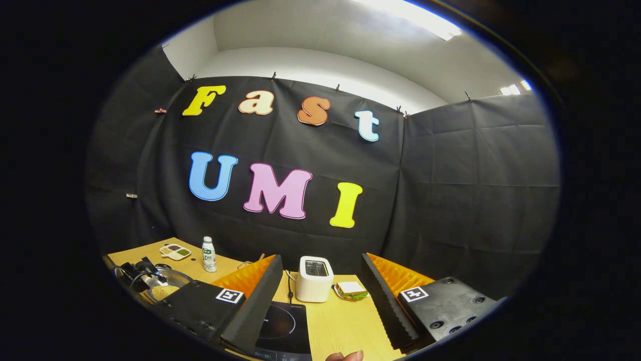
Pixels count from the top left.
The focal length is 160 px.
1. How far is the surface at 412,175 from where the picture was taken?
Roughly 104.6 centimetres.
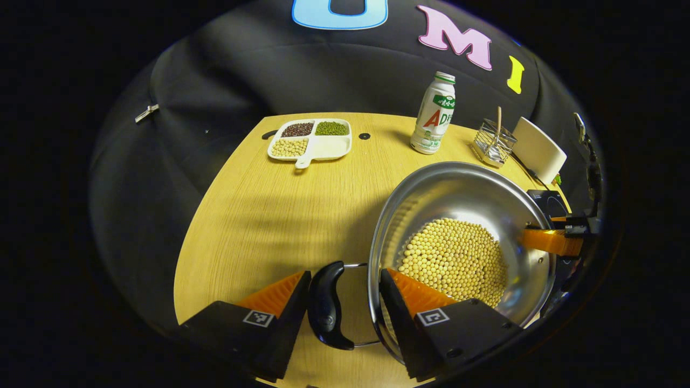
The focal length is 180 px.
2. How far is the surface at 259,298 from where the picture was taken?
Roughly 8.5 centimetres.
